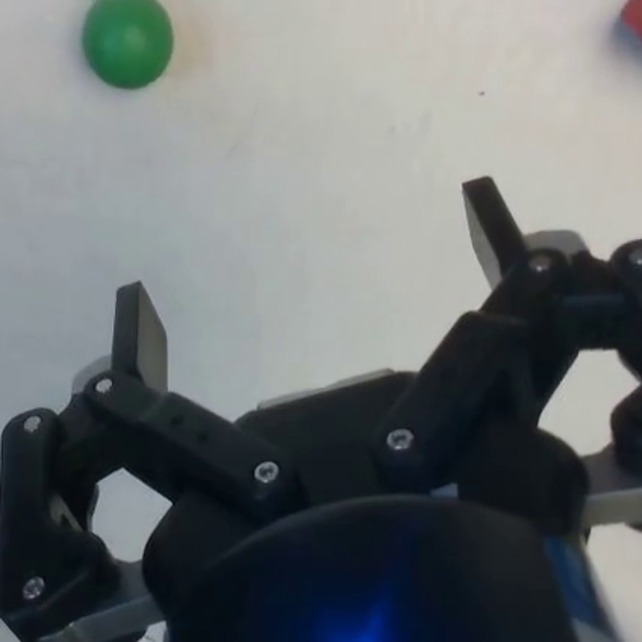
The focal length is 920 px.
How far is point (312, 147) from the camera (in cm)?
49.4
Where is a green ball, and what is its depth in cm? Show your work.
Pixel: (127, 34)
Endpoints: (84, 44), (173, 44)
Size in pixels = 173 - 84 = 89 px
Actual size ≈ 4.2 cm
Distance = focal length * actual size / size in pixels = 920 * 4.2 / 89 = 43.4 cm
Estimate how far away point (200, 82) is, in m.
0.473
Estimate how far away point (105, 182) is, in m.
0.513
